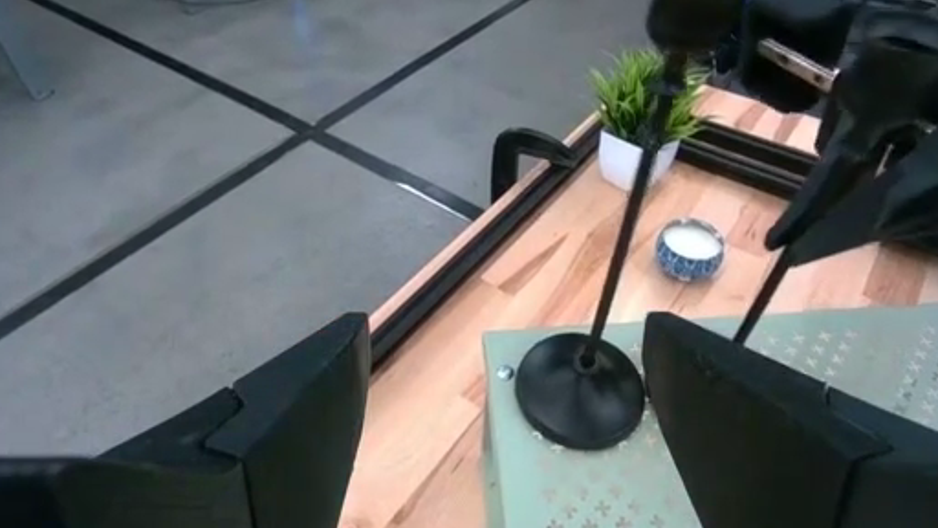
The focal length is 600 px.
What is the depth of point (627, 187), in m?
0.69
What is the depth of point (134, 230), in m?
2.01
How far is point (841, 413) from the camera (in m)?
0.07
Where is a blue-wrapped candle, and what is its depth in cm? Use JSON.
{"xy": [691, 242], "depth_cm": 58.8}
